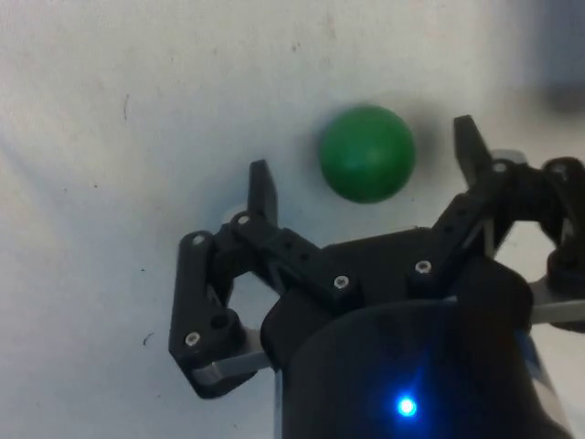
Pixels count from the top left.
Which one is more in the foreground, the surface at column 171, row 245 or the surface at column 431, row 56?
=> the surface at column 431, row 56
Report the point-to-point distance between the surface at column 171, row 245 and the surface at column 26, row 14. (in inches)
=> approximately 5.3 in
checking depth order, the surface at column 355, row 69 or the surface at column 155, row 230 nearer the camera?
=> the surface at column 355, row 69
